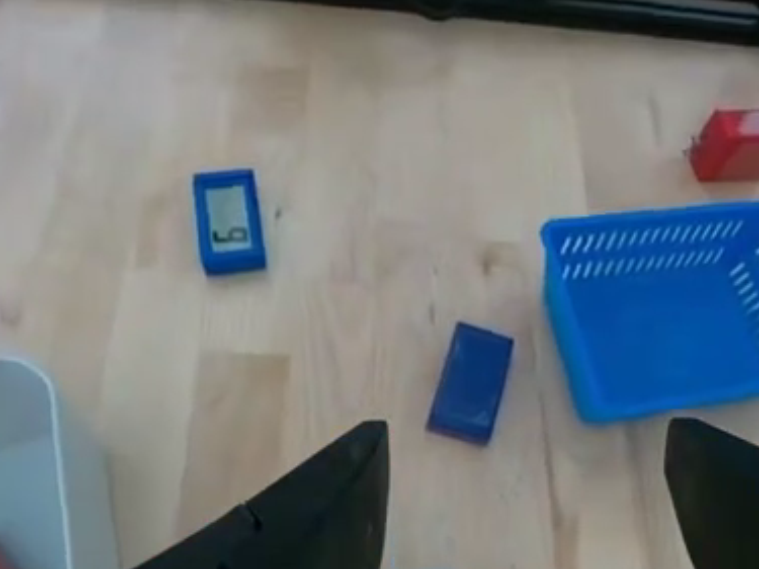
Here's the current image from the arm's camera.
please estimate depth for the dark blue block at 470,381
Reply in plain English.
About 35.3 centimetres from the camera.

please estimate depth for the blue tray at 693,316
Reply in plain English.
About 40.9 centimetres from the camera.

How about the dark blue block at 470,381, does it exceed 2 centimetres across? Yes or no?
Yes

